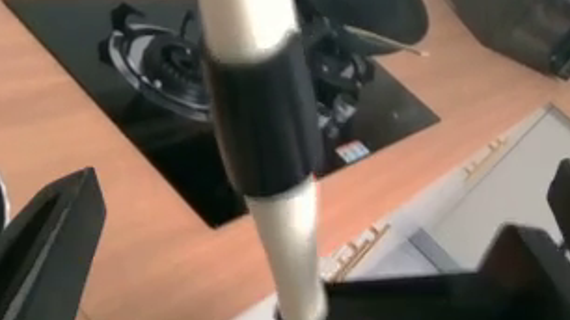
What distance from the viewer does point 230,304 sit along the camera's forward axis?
24.26 inches

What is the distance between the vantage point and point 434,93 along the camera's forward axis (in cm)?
137.1

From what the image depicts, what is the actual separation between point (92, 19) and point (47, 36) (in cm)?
9.9

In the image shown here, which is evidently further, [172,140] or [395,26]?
[395,26]

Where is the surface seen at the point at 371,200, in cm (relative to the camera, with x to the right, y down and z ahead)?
(13.3, 6.2, 92.3)

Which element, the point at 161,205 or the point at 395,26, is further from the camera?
the point at 395,26

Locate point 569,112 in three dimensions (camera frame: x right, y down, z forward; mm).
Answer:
(850, -140, 1816)

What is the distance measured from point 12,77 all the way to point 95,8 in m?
0.240

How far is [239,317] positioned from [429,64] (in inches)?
40.96

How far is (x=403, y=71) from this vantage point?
1.359m

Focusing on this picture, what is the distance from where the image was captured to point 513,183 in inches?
70.74

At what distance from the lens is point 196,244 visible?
646mm

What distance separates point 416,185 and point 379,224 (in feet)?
0.460

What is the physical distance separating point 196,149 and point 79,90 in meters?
0.156

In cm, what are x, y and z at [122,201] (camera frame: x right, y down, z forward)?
(-16.9, 4.4, 62.5)

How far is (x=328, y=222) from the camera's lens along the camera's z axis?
0.817 metres

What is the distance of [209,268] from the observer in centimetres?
63.6

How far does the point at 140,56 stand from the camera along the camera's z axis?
838 millimetres

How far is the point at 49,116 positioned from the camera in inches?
26.06

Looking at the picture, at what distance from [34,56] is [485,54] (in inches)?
55.45
